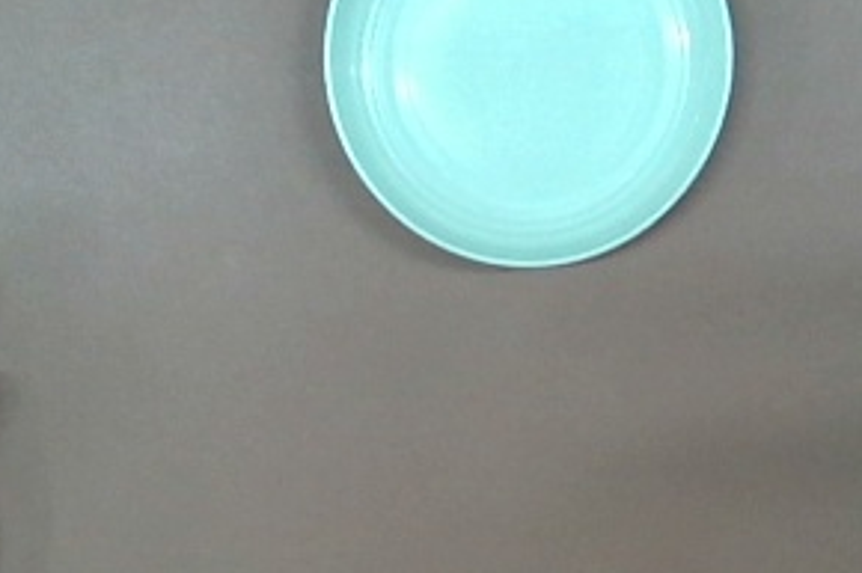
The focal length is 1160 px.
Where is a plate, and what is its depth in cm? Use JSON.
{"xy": [527, 25], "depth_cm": 57.4}
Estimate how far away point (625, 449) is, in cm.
62.0
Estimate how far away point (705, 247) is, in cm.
60.1
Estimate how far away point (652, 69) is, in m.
0.578
